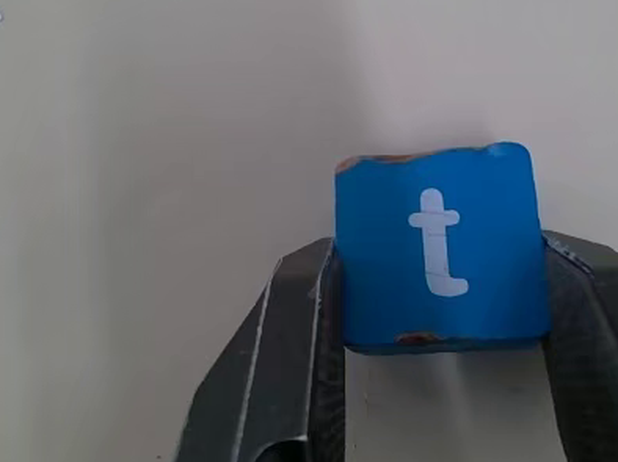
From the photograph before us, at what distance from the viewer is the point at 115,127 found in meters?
0.122

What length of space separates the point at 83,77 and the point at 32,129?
0.047 ft

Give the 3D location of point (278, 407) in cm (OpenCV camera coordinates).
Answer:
(-0.3, 1.8, 6.3)

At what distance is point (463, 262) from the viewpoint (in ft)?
0.301

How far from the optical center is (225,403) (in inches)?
2.55

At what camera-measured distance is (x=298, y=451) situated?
0.060 metres

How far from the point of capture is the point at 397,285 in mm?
93

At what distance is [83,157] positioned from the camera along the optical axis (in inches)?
4.76

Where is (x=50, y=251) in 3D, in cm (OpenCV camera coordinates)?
(-4.7, 0.4, 11.6)

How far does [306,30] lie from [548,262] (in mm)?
67

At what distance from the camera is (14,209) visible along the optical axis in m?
0.119

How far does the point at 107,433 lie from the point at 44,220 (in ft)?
0.136

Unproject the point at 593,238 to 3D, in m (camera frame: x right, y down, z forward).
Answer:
(0.047, 0.001, 0.098)

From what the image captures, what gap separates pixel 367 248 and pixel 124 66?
0.215ft

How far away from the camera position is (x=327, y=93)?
0.386 feet

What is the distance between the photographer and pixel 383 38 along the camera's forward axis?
120 millimetres

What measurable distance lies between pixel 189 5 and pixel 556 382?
100 mm
